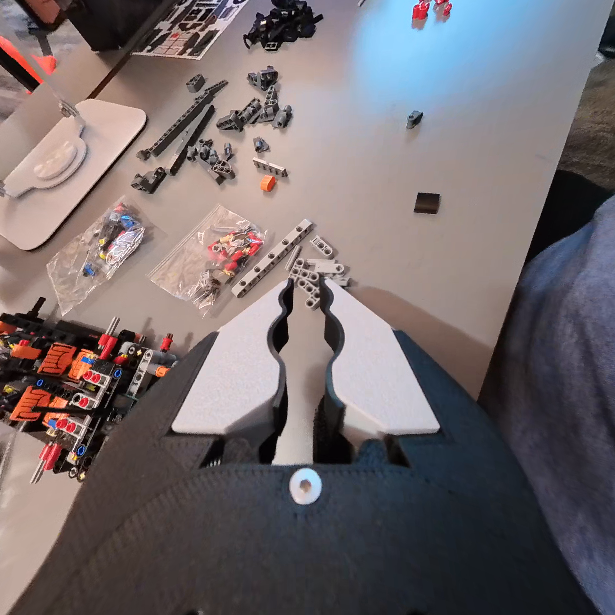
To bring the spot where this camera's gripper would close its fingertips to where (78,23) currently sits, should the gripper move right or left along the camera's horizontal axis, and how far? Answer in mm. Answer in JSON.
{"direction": "left", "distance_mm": 359}

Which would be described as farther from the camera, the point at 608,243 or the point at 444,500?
the point at 608,243

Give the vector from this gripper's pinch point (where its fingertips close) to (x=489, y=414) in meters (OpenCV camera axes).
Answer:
(0.107, 0.079, 0.000)

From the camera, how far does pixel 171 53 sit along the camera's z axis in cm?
38.0

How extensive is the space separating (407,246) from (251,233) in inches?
5.09

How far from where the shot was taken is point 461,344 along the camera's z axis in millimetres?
164

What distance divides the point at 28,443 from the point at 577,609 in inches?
12.79

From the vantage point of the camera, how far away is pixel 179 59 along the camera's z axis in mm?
368

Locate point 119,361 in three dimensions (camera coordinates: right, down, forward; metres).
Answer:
(-0.136, 0.039, 0.187)

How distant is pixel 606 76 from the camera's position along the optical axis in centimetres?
106.1

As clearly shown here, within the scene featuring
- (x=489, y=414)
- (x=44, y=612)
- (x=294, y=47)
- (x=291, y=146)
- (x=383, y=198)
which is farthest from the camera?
(x=294, y=47)

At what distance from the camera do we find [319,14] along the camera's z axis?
1.036ft

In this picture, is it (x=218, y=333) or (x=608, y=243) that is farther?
(x=608, y=243)

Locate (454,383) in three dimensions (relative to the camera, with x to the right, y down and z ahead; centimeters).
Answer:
(4.2, 2.2, 7.5)

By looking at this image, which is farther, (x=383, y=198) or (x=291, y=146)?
(x=291, y=146)

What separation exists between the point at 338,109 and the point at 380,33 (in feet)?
0.385

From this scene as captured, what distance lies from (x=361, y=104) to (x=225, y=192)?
16.0 cm

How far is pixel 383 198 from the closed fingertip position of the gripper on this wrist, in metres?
0.116

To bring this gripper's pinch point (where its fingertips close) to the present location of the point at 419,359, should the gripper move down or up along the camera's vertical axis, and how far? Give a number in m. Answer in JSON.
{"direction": "down", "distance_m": 0.032}

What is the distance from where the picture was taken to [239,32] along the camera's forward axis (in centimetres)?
35.5

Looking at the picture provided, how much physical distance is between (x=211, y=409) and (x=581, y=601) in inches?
2.96

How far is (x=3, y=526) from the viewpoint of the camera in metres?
0.192

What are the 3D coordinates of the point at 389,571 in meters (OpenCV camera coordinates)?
(0.013, 0.040, 0.040)

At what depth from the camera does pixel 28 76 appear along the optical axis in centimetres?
131.9

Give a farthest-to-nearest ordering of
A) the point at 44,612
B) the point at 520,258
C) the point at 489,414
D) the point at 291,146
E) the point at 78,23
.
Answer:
the point at 78,23 > the point at 291,146 > the point at 520,258 > the point at 489,414 > the point at 44,612

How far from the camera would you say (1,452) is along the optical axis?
0.212m

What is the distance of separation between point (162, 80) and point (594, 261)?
1.669ft
